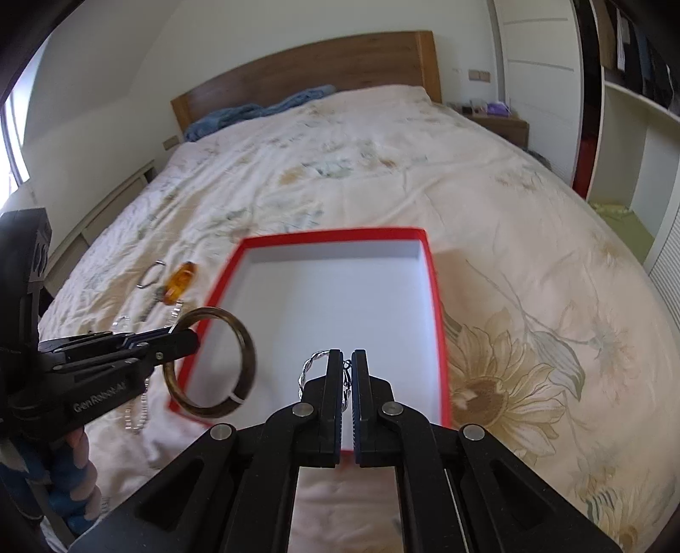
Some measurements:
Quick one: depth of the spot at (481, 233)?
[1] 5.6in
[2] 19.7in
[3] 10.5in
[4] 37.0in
[3]
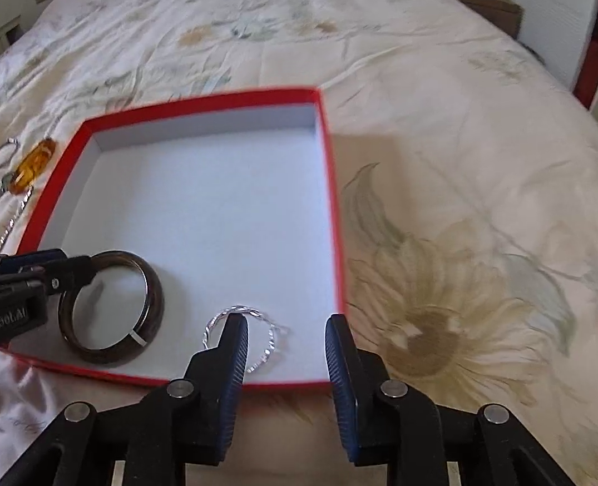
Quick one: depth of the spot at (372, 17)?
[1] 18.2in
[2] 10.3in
[1]
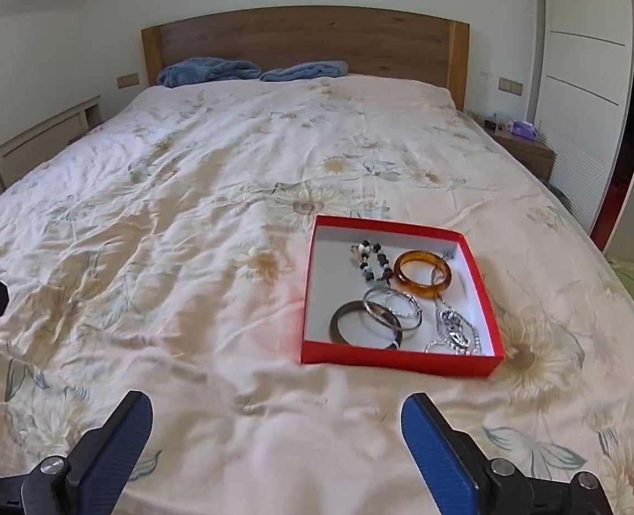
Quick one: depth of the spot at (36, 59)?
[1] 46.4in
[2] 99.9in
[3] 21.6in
[1]
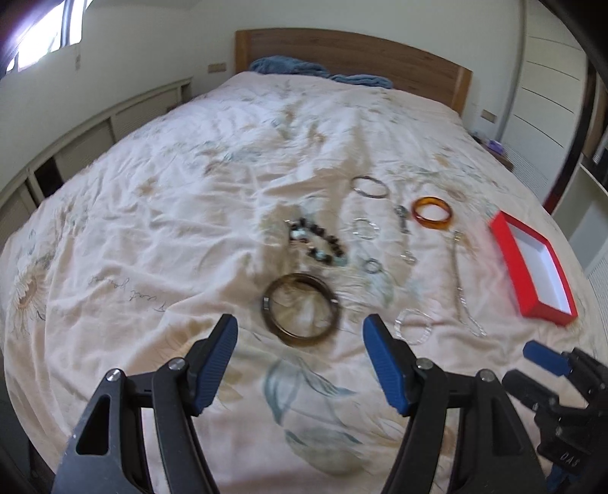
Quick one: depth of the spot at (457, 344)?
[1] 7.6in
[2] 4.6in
[1]
